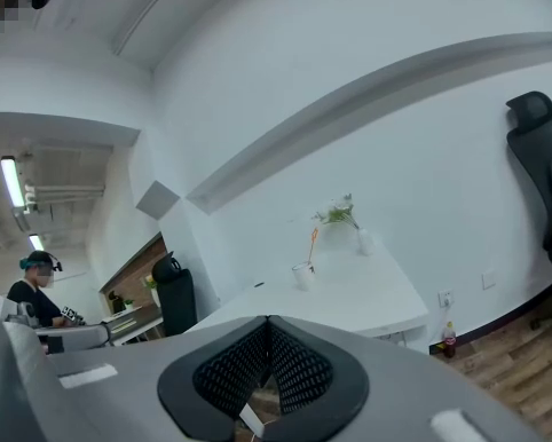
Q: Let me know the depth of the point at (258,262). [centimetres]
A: 109.5 centimetres
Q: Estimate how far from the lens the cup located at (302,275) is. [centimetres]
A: 60.6 centimetres
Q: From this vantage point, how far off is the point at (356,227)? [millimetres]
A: 747 millimetres
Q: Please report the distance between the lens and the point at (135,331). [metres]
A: 0.942 metres
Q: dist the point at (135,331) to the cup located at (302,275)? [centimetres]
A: 138.5 centimetres
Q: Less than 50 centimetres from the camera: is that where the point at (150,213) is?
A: no
